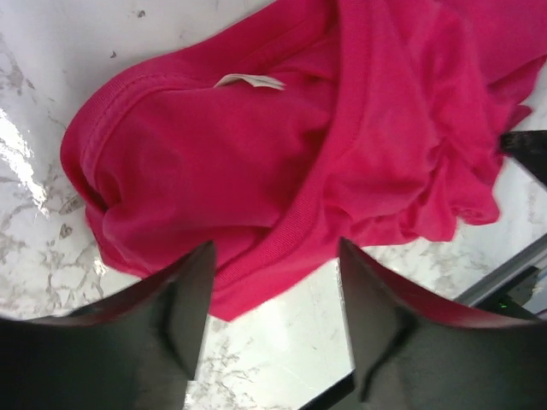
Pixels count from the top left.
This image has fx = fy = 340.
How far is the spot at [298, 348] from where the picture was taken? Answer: The distance from the camera to the spot at [298, 348] is 30.7 cm.
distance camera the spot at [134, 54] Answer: The depth of the spot at [134, 54] is 15.6 cm.
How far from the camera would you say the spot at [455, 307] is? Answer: The distance between the lens and the spot at [455, 307] is 7.9 cm.
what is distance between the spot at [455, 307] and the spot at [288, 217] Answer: As the crow flies, the spot at [455, 307] to the spot at [288, 217] is 9.8 cm.
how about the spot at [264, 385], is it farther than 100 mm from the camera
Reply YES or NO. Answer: YES
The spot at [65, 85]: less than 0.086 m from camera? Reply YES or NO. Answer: NO
